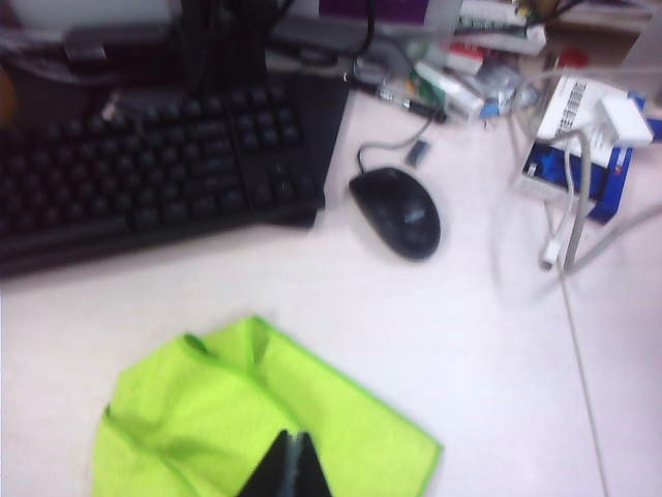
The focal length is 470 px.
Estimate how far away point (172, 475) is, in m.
0.300
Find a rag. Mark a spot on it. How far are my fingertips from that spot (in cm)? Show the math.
Where the fingertips would meet: at (293, 438), depth ≈ 9.5 cm
Rag: at (249, 415), depth ≈ 33.0 cm
Ahead = object depth - fingertip depth = 33.0 - 9.5 = 23.5 cm
Right of the fingertips ≈ -5.4 cm
Down from the fingertips ≈ 7.8 cm
Straight-line distance = √(ahead² + right² + down²) = √(23.5² + (-5.4)² + 7.8²) = 25.3 cm
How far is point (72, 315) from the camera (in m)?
0.390
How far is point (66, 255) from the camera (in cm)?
38.9
